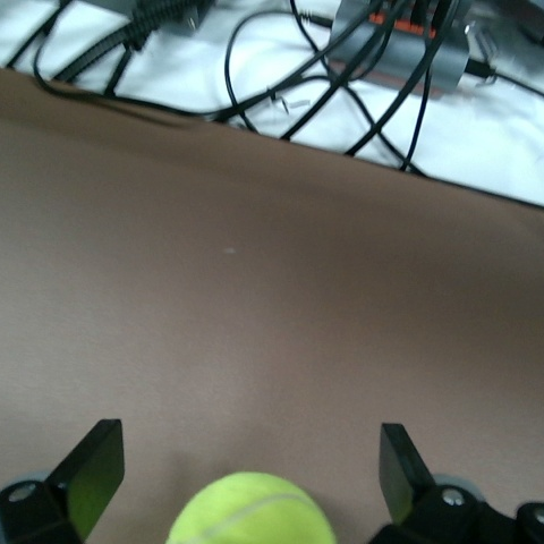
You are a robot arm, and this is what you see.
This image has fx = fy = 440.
Measure how far the tennis ball located at [249, 511] is from the gripper's fingertips.
0.026 m
